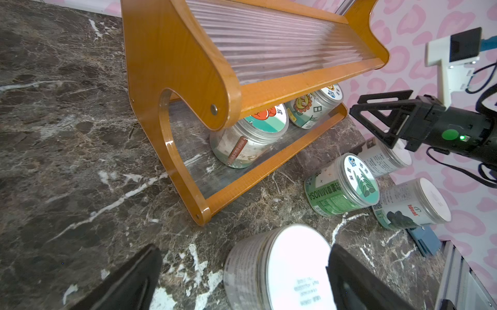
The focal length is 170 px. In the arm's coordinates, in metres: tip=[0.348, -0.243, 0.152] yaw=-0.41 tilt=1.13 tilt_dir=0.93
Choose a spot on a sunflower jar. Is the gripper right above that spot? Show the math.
Sunflower jar: pixel (314, 105)
Spot straight below the gripper: (191, 268)
Offset right in the image ~ 0.178 m
Offset up in the image ~ 0.254 m
Image right, in the arm's axes = (cos(yaw), sin(yaw)) = (cos(-0.41), sin(-0.41)) = (0.917, -0.399)
Image up, in the arm's axes = (-sin(yaw), cos(yaw)) = (0.399, 0.917)
Move = offset right * image right + offset up * image up = 0.178 * (0.917, -0.399) + 0.254 * (0.399, 0.917) = (0.265, 0.162) m
New position = tip + move = (0.348, -0.243) + (0.265, 0.162) = (0.613, -0.081) m
Length of the move = sqrt(0.265**2 + 0.162**2) = 0.311 m
Lined up (within 0.02 m)? 0.311 >= 0.02, so no
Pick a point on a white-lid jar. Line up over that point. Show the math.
White-lid jar: pixel (239, 143)
Spot straight below the gripper: (191, 268)
Offset right in the image ~ 0.023 m
Offset up in the image ~ 0.121 m
Image right, in the arm's axes = (cos(yaw), sin(yaw)) = (cos(-0.41), sin(-0.41)) = (0.917, -0.399)
Image up, in the arm's axes = (-sin(yaw), cos(yaw)) = (0.399, 0.917)
Move = offset right * image right + offset up * image up = 0.023 * (0.917, -0.399) + 0.121 * (0.399, 0.917) = (0.069, 0.102) m
New position = tip + move = (0.348, -0.243) + (0.069, 0.102) = (0.417, -0.141) m
Length of the move = sqrt(0.069**2 + 0.102**2) = 0.123 m
Lined up before the move (within 0.02 m)? 0.123 >= 0.02, so no
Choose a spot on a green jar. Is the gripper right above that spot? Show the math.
Green jar: pixel (342, 186)
Spot straight below the gripper: (191, 268)
Offset right in the image ~ 0.197 m
Offset up in the image ~ 0.101 m
Image right, in the arm's axes = (cos(yaw), sin(yaw)) = (cos(-0.41), sin(-0.41)) = (0.917, -0.399)
Image up, in the arm's axes = (-sin(yaw), cos(yaw)) = (0.399, 0.917)
Move = offset right * image right + offset up * image up = 0.197 * (0.917, -0.399) + 0.101 * (0.399, 0.917) = (0.221, 0.014) m
New position = tip + move = (0.348, -0.243) + (0.221, 0.014) = (0.569, -0.229) m
Length of the move = sqrt(0.221**2 + 0.014**2) = 0.221 m
Lined up (within 0.02 m)? 0.221 >= 0.02, so no
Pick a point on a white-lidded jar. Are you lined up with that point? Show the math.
White-lidded jar: pixel (411, 206)
Spot straight below the gripper: (191, 268)
Offset right in the image ~ 0.399 m
Offset up in the image ~ 0.103 m
Image right, in the arm's axes = (cos(yaw), sin(yaw)) = (cos(-0.41), sin(-0.41)) = (0.917, -0.399)
Image up, in the arm's axes = (-sin(yaw), cos(yaw)) = (0.399, 0.917)
Move = offset right * image right + offset up * image up = 0.399 * (0.917, -0.399) + 0.103 * (0.399, 0.917) = (0.407, -0.065) m
New position = tip + move = (0.348, -0.243) + (0.407, -0.065) = (0.755, -0.308) m
Length of the move = sqrt(0.407**2 + (-0.065)**2) = 0.412 m
Lined up (within 0.02 m)? 0.412 >= 0.02, so no
